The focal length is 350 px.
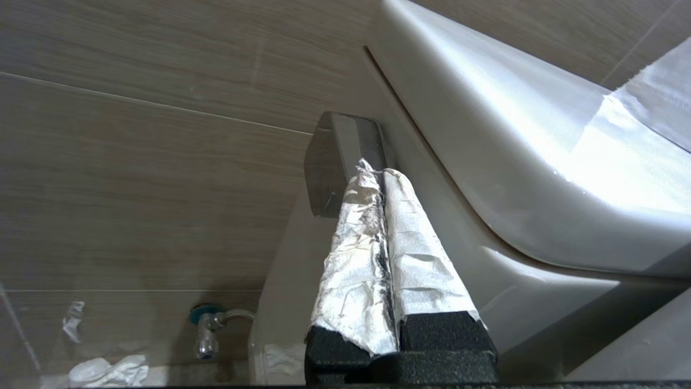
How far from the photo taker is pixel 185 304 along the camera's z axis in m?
0.546

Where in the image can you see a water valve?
[208, 324]
